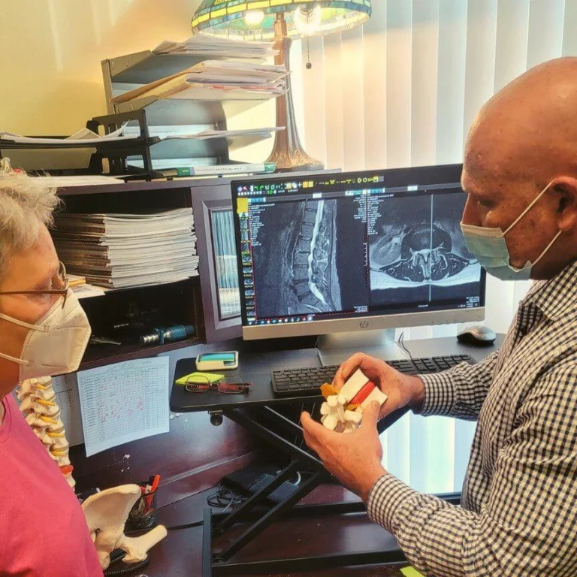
Q: Find the distance between the computer monitor and the camera. Report lengths in m. A rough figure will do. Leave out the unit.
A: 1.5
Q: which is larger the computer monitor or the black keyboard
A: computer monitor
